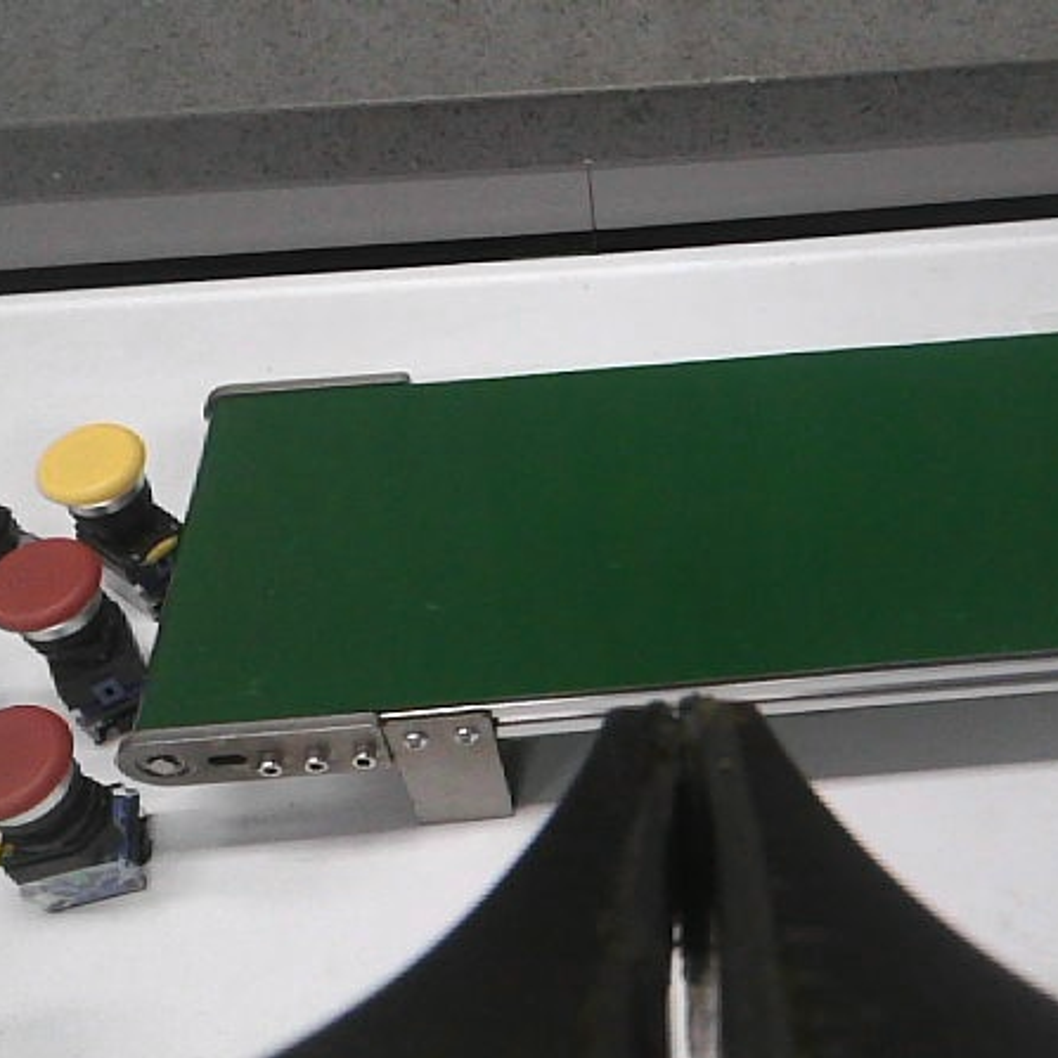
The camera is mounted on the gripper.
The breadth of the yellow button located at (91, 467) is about 1.5 inches.
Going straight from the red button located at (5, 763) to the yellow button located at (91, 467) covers 4.7 inches.
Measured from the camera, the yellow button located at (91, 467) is 16.7 inches away.
